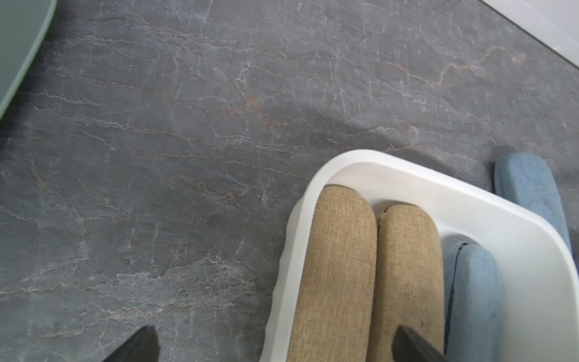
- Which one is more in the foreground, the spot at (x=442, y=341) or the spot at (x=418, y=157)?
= spot at (x=442, y=341)
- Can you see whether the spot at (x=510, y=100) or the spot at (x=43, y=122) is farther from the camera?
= spot at (x=510, y=100)
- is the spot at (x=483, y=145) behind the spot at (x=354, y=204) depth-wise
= yes
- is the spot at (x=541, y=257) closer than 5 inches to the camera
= no
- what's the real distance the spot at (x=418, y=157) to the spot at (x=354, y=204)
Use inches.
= 5.1
